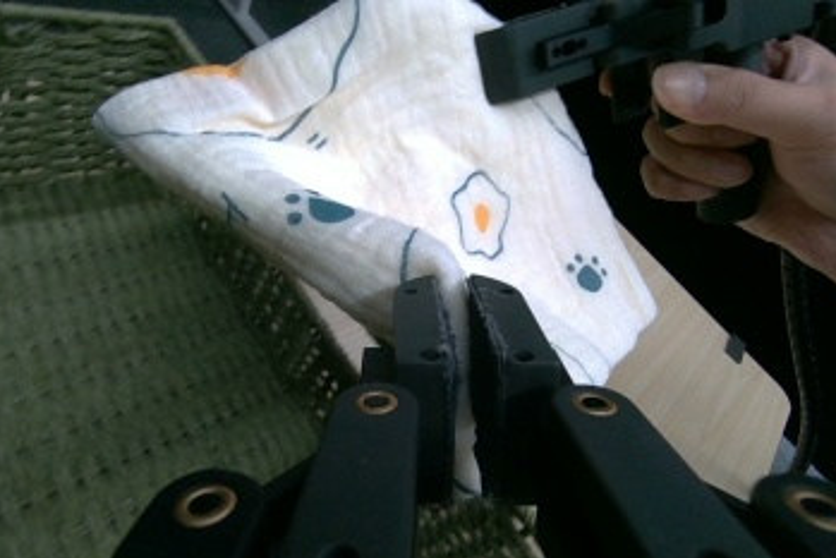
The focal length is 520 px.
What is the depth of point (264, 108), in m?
0.15
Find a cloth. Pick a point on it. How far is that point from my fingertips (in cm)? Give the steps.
Where the fingertips would meet: pixel (451, 322), depth ≈ 11.4 cm
Cloth: pixel (338, 142), depth ≈ 15.8 cm
Ahead = object depth - fingertip depth = 15.8 - 11.4 = 4.4 cm
Right of the fingertips ≈ -3.0 cm
Down from the fingertips ≈ -5.2 cm
Straight-line distance = sqrt(ahead^2 + right^2 + down^2) = sqrt(4.4^2 + (-3.0)^2 + (-5.2)^2) = 7.4 cm
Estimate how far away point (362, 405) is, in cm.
6.9
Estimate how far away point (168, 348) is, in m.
0.30
